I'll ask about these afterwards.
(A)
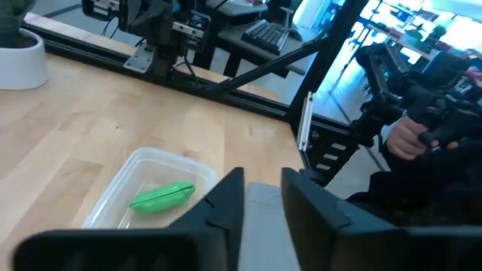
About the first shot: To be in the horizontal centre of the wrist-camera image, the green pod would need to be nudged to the right.
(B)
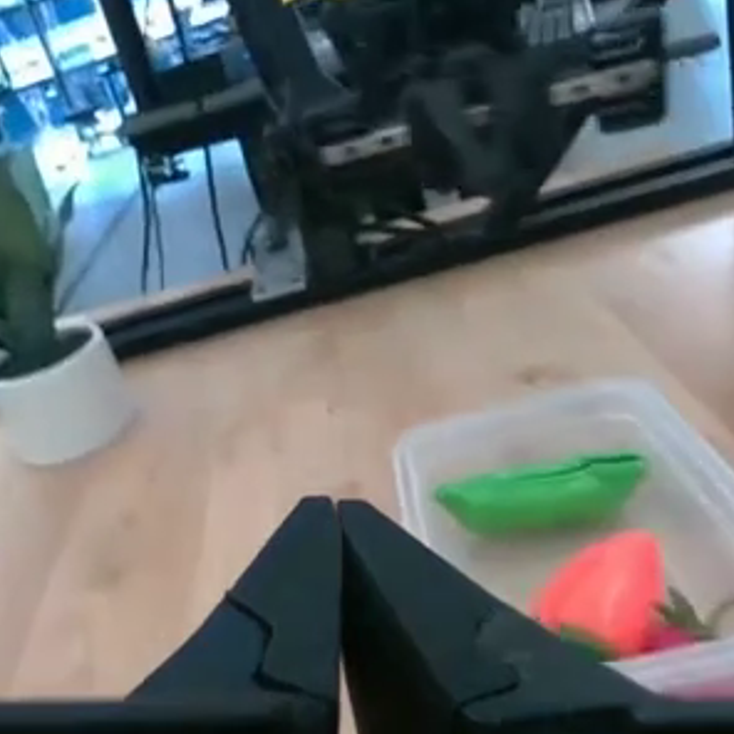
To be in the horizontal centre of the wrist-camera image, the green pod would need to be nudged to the left.
